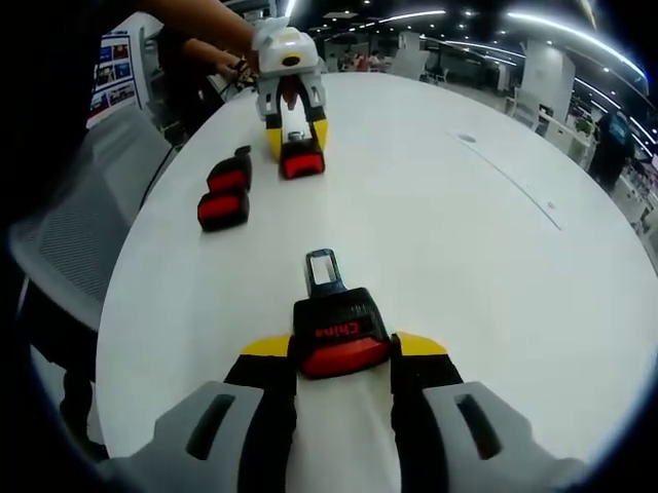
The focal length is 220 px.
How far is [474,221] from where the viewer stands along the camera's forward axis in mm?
189

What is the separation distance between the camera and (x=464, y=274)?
150mm

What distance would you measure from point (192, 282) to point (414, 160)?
11.75 inches

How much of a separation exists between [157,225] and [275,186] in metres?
0.173

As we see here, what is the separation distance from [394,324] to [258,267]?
0.364ft

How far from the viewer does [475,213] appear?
0.197 meters

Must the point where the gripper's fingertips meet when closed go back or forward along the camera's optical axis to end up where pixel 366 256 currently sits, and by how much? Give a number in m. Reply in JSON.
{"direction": "forward", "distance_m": 0.043}

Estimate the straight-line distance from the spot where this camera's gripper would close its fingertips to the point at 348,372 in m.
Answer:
0.025

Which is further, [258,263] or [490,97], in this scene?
[490,97]

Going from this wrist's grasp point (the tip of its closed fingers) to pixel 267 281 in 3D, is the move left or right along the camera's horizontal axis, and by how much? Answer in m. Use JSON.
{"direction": "left", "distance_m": 0.055}

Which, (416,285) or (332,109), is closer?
(416,285)

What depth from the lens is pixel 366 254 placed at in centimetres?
17.0

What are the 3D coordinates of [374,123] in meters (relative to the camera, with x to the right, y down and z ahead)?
(0.078, -0.240, 0.382)

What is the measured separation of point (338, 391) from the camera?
10.4cm

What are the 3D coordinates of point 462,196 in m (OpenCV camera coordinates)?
(0.145, -0.055, 0.216)

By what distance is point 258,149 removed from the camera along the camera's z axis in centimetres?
33.1

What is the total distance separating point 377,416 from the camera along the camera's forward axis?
9.2 centimetres

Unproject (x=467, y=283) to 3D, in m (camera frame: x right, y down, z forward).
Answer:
(0.101, 0.031, 0.144)

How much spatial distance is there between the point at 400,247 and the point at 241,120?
578 millimetres

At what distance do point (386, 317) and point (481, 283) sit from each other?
0.085 m

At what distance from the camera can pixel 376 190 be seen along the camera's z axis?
0.739ft

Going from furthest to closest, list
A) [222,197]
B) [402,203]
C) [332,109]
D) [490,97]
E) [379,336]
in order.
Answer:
[490,97] > [332,109] > [402,203] > [222,197] > [379,336]

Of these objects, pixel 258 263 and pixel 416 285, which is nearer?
pixel 416 285

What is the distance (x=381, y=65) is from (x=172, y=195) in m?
5.015

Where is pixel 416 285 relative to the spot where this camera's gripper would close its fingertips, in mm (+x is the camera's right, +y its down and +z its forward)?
(55, -32, 23)

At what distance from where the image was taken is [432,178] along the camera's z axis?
0.241 m

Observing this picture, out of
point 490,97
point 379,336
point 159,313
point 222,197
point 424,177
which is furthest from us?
point 490,97
